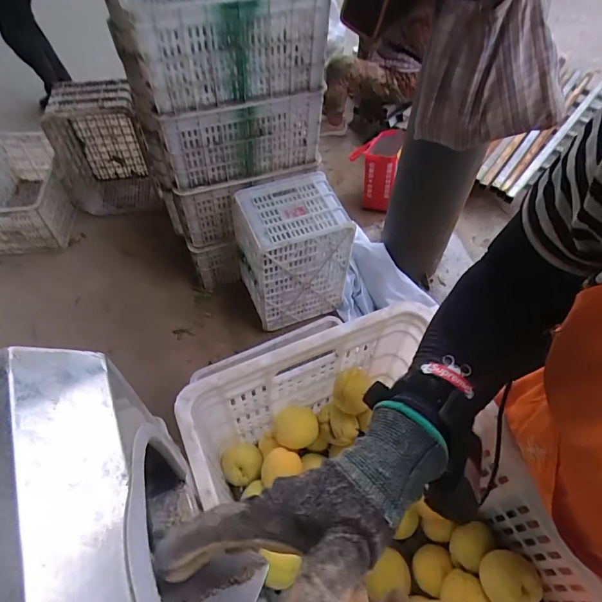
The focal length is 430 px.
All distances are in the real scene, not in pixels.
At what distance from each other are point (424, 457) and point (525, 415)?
0.245 m

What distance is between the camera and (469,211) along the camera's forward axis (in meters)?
2.220

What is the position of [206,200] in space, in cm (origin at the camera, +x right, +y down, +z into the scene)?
(-34.1, -36.5, 154.5)

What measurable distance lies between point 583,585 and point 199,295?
170.0 centimetres

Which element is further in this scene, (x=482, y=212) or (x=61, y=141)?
(x=482, y=212)

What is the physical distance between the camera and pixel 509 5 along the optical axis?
2.868 ft

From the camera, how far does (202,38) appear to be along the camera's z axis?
3.676ft

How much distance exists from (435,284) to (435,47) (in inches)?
44.32

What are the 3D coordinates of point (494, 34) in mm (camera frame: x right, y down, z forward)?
(419, -578, 925)

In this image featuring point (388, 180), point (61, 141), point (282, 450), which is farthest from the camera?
point (388, 180)

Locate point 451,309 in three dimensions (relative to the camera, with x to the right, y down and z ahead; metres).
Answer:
(0.160, 0.009, 0.456)

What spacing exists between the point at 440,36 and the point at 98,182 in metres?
1.840

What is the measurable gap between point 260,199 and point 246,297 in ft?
1.969

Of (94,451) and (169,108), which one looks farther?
(169,108)

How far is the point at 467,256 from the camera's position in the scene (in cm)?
207.5

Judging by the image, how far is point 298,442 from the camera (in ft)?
2.181

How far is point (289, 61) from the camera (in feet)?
4.387

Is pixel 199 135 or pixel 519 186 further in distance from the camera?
pixel 519 186

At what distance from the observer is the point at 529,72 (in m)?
0.973

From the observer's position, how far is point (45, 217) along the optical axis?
1.861 meters

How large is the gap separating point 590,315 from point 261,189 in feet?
4.554

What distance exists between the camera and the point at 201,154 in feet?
4.569

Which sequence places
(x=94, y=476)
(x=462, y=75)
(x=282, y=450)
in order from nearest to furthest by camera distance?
1. (x=94, y=476)
2. (x=282, y=450)
3. (x=462, y=75)
